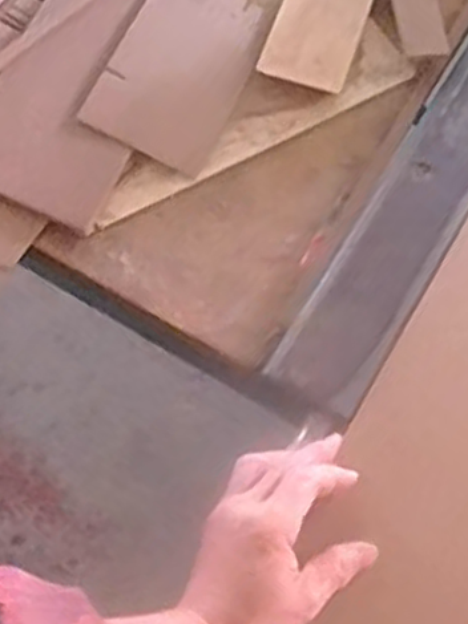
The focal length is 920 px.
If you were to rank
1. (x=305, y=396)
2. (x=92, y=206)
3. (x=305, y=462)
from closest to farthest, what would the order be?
(x=305, y=462) → (x=305, y=396) → (x=92, y=206)

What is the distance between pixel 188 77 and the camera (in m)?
0.748

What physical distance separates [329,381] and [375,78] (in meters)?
0.278

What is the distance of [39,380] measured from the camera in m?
1.490

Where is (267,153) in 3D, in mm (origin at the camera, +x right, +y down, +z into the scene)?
(27, -128, 743)

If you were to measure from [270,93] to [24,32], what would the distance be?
0.676ft

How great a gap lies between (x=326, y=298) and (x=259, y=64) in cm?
22.1

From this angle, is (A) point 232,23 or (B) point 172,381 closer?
(A) point 232,23

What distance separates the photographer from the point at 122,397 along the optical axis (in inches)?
58.33

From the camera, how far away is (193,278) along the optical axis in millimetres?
699

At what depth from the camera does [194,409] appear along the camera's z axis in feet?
4.777

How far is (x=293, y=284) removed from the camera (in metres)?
0.693

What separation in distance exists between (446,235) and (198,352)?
0.202m

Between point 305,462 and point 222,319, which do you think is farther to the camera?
point 222,319

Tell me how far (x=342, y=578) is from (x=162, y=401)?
937mm

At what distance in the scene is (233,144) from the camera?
2.428ft

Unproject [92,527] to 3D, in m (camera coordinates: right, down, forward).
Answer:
(-0.215, 0.328, 1.395)

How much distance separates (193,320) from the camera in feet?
2.245

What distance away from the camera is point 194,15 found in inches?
30.33

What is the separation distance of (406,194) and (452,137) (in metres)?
0.068

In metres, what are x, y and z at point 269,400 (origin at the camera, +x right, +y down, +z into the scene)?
(0.025, 0.063, 0.653)

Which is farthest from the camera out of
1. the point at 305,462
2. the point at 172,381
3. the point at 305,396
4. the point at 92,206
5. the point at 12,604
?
the point at 172,381
